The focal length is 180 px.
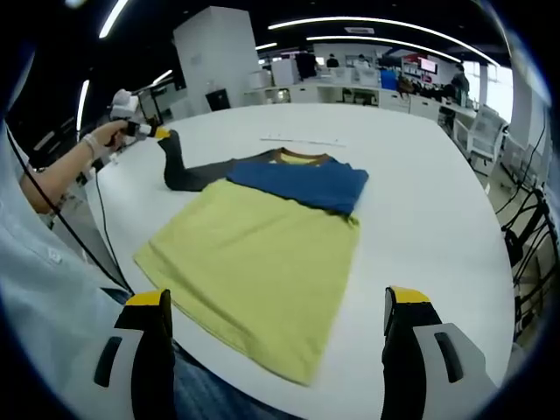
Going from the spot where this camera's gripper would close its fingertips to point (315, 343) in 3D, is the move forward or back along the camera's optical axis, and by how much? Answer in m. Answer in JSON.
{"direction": "forward", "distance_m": 0.031}

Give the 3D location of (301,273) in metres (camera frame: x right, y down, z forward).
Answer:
(0.032, 0.082, 0.229)

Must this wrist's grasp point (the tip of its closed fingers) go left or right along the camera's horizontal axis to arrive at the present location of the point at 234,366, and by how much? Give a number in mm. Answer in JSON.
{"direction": "left", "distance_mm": 60}

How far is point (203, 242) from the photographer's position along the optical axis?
294 millimetres

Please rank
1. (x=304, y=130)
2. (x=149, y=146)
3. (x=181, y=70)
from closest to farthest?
(x=304, y=130), (x=149, y=146), (x=181, y=70)

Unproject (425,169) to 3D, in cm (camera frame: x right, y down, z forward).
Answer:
(38.1, -10.4, 35.4)

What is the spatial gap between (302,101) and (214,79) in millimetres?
1569

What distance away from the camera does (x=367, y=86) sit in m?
1.68

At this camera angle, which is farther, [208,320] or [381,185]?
[381,185]

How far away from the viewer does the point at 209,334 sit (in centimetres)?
18.2

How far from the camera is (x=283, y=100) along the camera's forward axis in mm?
2573

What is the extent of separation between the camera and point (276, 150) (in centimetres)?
48.4

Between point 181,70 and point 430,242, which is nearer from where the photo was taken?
point 430,242

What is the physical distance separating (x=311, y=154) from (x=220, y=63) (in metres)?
2.99

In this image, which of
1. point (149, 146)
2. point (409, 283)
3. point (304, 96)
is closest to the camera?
point (409, 283)

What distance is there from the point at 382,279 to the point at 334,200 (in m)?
0.15

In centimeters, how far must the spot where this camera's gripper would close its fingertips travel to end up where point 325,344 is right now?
10.2

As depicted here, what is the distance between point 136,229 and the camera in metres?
0.36

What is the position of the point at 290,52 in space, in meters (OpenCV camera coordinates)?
(0.393, -4.417, 3.771)

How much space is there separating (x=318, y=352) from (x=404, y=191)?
1.076 ft

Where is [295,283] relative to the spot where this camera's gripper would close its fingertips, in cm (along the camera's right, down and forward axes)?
(1.2, 3.7, 9.2)

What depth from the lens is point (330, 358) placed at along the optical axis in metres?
0.14

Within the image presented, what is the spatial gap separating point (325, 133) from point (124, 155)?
1.60m

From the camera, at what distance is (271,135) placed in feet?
2.05

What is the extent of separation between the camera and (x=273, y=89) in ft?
7.88

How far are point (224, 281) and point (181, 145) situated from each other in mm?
783

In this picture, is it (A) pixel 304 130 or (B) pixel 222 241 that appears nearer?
(B) pixel 222 241
